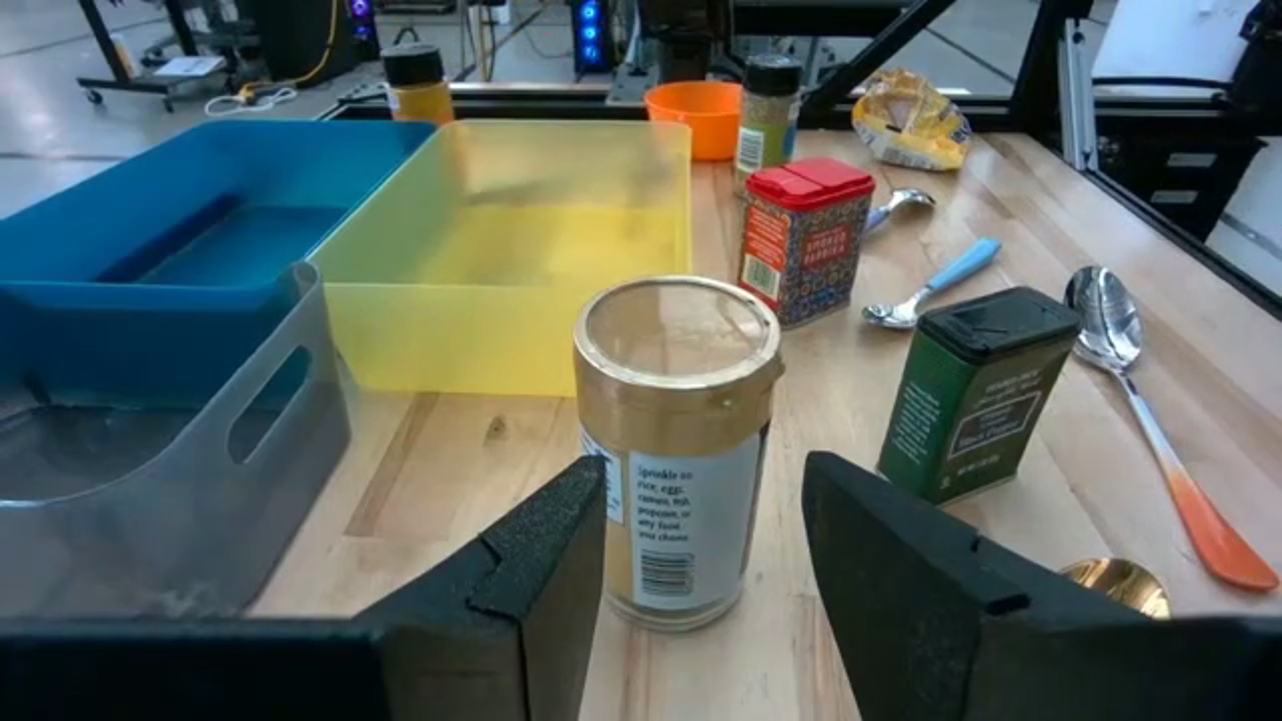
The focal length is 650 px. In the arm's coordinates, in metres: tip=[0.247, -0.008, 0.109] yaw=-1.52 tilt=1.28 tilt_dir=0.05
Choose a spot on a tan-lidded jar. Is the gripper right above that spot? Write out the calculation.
Tan-lidded jar: at (678, 363)
Going straight down, the gripper lands: below the picture
Gap right in the picture ≈ -0.002 m
Gap up in the picture ≈ 0.063 m
Picture right, in the arm's axes = (cos(yaw), sin(yaw)) = (cos(-1.52), sin(-1.52)) = (0.051, -0.999)
Picture up, in the arm's axes = (-sin(yaw), cos(yaw)) = (0.999, 0.051)
Move = gap right × picture right + gap up × picture up = -0.002 × (0.051, -0.999) + 0.063 × (0.999, 0.051) = (0.063, 0.005) m
New position = tip + move = (0.247, -0.008) + (0.063, 0.005) = (0.310, -0.003) m
Distance to move = √(0.063² + 0.005²) = 0.063 m
Lined up (within 0.02 m)? 0.063 ≥ 0.02, so no
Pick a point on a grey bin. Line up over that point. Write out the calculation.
Grey bin: at (153, 553)
Going straight down, the gripper lands: below the picture
Gap right in the picture ≈ -0.158 m
Gap up in the picture ≈ 0.043 m
Picture right, in the arm's axes = (cos(yaw), sin(yaw)) = (cos(-1.52), sin(-1.52)) = (0.051, -0.999)
Picture up, in the arm's axes = (-sin(yaw), cos(yaw)) = (0.999, 0.051)
Move = gap right × picture right + gap up × picture up = -0.158 × (0.051, -0.999) + 0.043 × (0.999, 0.051) = (0.035, 0.160) m
New position = tip + move = (0.247, -0.008) + (0.035, 0.160) = (0.282, 0.152) m
Distance to move = √(0.035² + 0.160²) = 0.164 m
Lined up before moving (within 0.02 m)? 0.164 ≥ 0.02, so no
